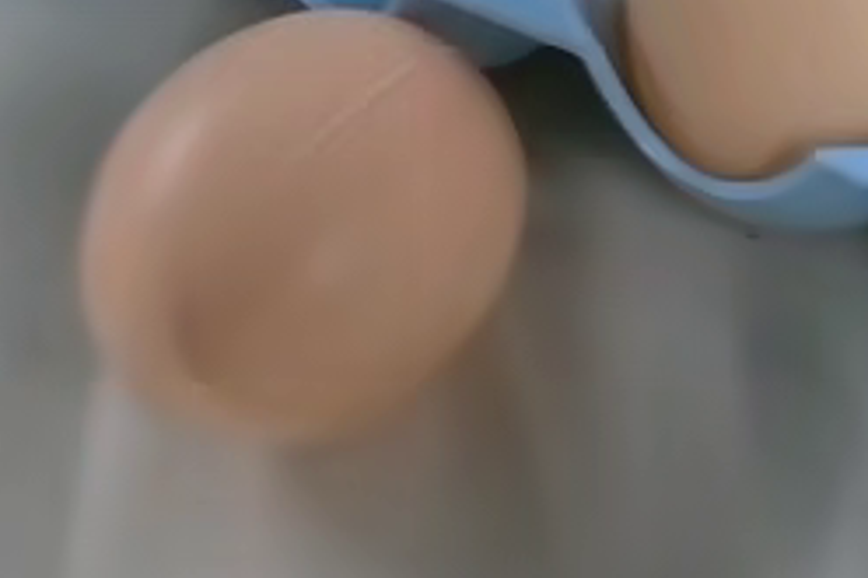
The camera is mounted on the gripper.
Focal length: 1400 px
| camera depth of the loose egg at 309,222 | 13.7 centimetres. |
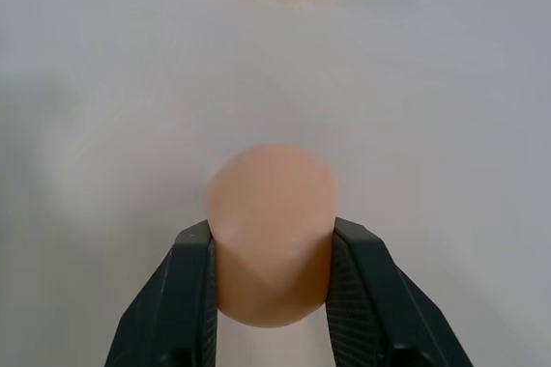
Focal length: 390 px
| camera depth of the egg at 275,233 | 7.9 centimetres. |
